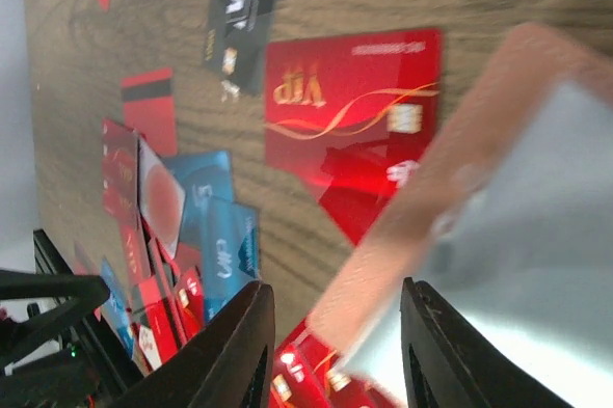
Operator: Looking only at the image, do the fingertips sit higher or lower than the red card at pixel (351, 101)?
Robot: The fingertips are lower in the image.
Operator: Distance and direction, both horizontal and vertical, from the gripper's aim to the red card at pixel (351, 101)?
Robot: About 0.5 centimetres right and 2.9 centimetres up.
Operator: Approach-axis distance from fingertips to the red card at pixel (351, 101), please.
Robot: Around 6.9 centimetres to go.
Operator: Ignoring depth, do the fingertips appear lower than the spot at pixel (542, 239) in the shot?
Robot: Yes.
